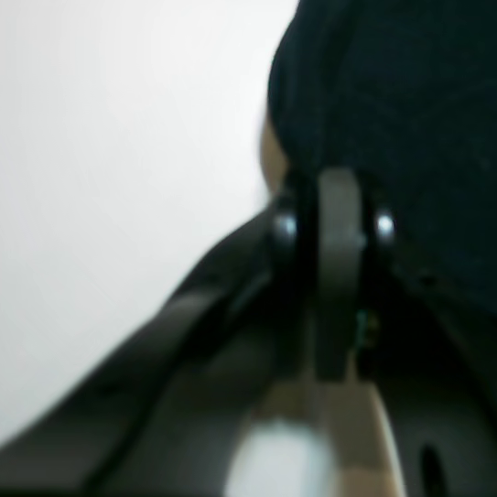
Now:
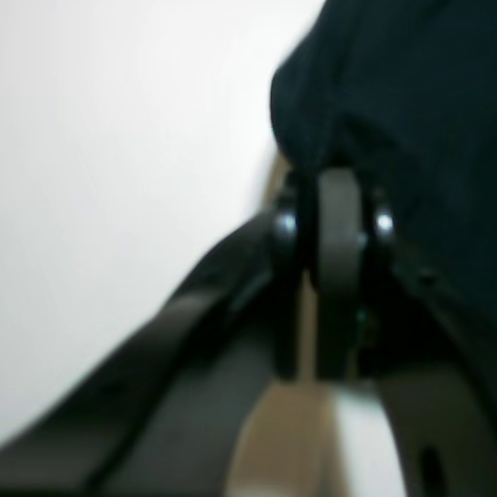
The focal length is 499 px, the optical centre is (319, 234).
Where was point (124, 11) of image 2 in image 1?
out of view
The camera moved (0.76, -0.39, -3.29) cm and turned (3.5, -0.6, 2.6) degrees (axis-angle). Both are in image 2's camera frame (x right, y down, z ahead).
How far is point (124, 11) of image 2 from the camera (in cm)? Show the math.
Match in image 1: out of view, so can't triangulate
Depth ≈ 18.2 cm
